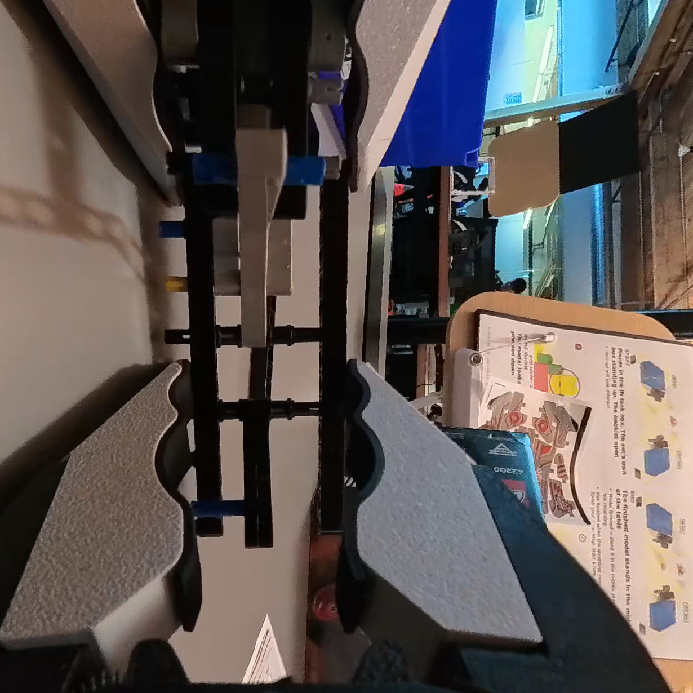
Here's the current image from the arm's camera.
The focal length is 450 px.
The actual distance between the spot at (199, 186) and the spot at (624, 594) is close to 47.7 cm.
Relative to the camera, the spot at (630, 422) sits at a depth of 46.5 cm.
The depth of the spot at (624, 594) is 41.4 cm.
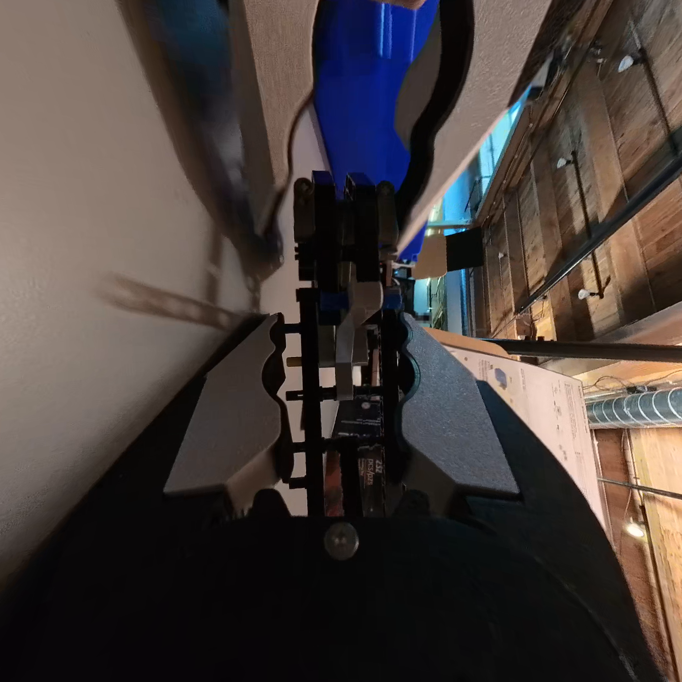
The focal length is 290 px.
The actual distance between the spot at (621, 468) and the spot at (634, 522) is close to 56.8 cm.
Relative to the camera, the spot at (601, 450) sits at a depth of 356.7 cm.
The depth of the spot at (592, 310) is 381.3 cm.
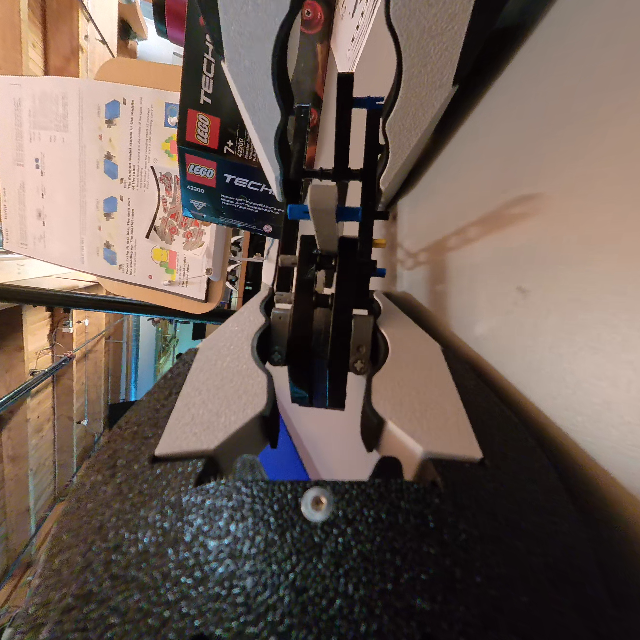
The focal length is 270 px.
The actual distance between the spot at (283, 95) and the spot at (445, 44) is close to 6.0 cm.
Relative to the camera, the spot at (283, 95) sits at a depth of 10.9 cm.
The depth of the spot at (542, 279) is 7.5 cm.
